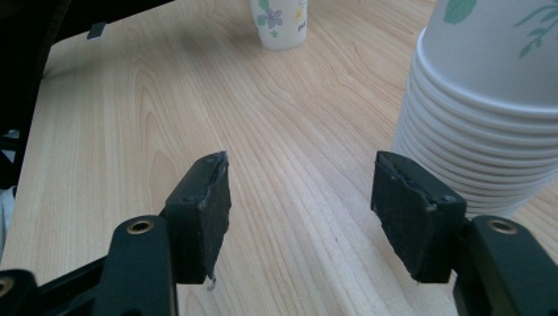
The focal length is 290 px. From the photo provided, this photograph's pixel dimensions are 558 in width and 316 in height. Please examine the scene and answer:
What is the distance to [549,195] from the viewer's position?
0.175 metres

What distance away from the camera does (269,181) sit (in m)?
0.213

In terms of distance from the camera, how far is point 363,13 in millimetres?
343

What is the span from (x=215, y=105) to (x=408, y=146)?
191 millimetres

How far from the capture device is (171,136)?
0.261 m

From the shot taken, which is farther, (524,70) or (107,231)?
(107,231)

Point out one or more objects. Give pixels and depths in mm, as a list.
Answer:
- single cup [279, 24]: 290 mm

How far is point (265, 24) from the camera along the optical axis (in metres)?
0.293

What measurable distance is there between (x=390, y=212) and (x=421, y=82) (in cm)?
5.9

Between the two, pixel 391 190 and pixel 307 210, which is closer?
pixel 391 190

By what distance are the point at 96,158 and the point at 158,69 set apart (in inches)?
5.24

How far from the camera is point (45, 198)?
0.239 metres

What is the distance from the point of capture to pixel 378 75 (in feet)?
0.881

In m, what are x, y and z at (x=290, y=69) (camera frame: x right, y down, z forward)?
(0.012, -0.092, 0.296)

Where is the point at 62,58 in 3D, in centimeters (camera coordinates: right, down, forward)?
(-29.9, -13.8, 39.4)

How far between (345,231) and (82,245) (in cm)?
18.6

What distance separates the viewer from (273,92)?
276 mm

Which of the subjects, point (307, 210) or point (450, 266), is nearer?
point (450, 266)
